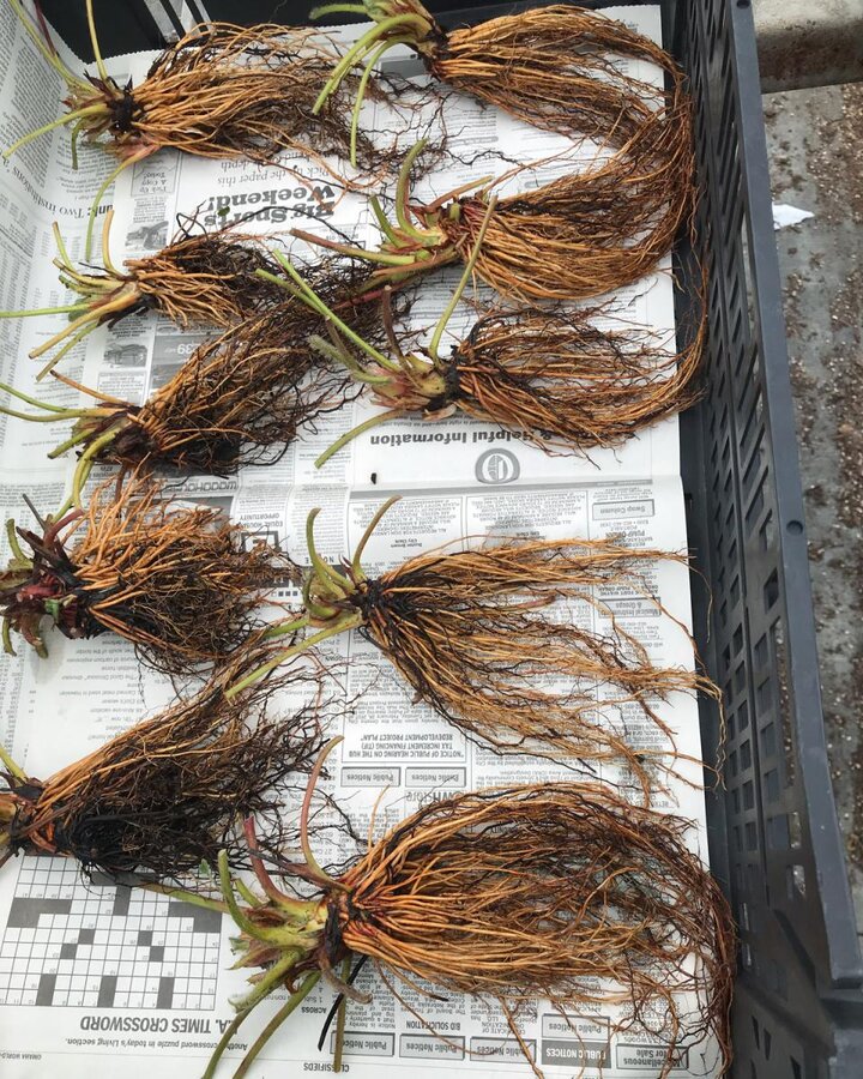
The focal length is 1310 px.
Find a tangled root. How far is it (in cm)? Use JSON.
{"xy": [514, 643], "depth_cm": 59.0}
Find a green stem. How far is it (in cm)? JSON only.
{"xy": [460, 283], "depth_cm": 59.4}
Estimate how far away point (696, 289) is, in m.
0.624
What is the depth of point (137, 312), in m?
0.684
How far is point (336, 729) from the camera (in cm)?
60.8
